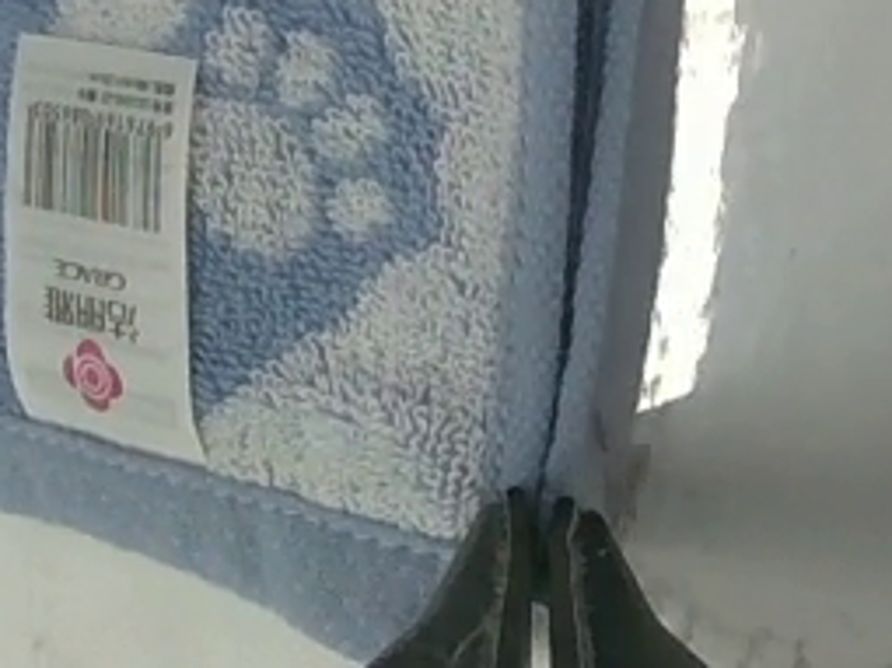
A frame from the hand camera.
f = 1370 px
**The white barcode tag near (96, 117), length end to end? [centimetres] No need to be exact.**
5

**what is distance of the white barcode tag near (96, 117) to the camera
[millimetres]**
168

